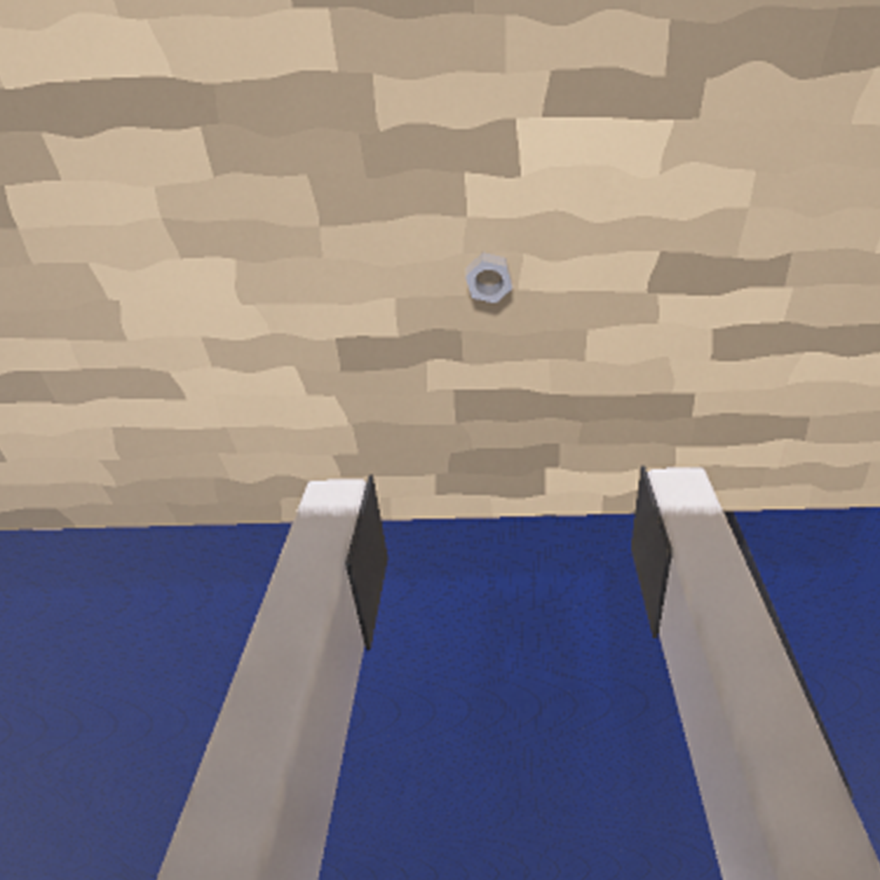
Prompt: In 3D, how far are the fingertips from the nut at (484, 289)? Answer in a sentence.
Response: From the fingertips, the distance to the nut at (484, 289) comes to 4.1 inches.

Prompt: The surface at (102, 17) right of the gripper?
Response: Nope

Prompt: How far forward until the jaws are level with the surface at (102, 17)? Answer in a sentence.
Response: The fingertips would draw level with the surface at (102, 17) after a forward move of 4.1 inches.

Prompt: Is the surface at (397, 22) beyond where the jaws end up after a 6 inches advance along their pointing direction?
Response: Nope

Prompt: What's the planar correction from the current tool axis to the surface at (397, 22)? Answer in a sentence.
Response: Before approaching the surface at (397, 22), the arm must first move 1.0 inches left and 2.6 inches up.

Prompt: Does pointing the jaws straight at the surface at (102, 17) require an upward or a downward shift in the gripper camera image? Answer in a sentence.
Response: For pointing at the surface at (102, 17), the required shift in the wrist image is up.

